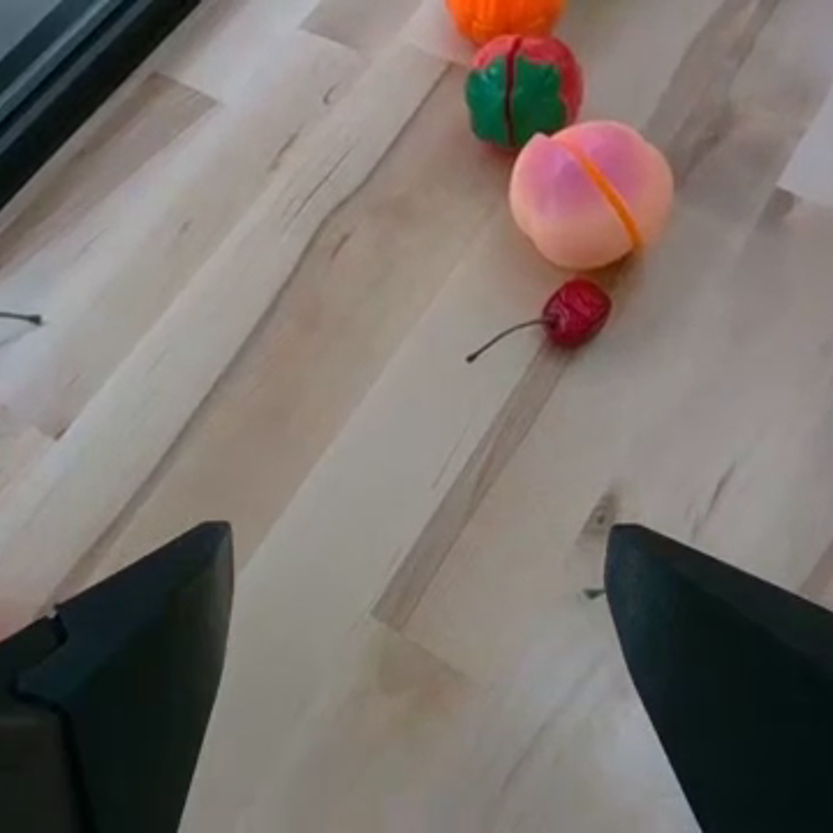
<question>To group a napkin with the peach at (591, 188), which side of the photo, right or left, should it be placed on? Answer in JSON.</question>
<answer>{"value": "right"}</answer>
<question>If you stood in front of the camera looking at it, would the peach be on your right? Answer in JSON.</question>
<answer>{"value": "no"}</answer>
